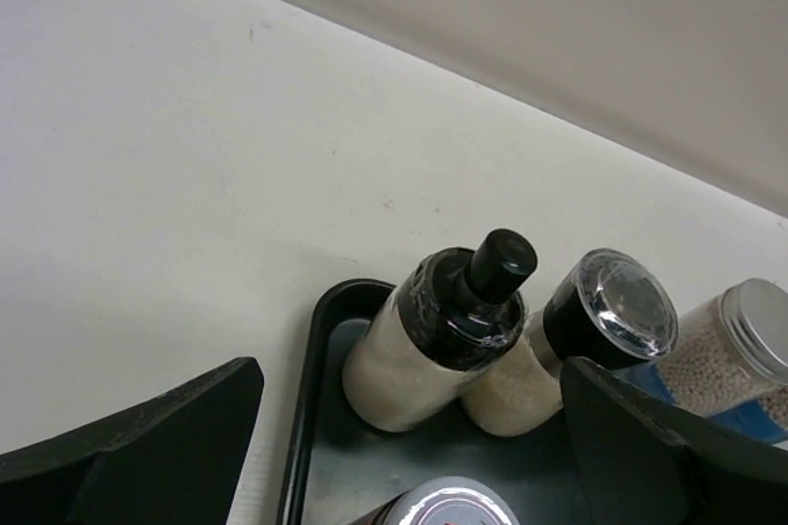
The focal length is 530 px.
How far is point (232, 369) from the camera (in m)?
0.13
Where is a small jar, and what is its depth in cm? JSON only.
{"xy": [749, 344], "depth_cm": 26.5}
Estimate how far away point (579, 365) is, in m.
0.14
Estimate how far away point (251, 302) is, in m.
0.32
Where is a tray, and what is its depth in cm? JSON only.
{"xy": [349, 467], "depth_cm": 29.5}
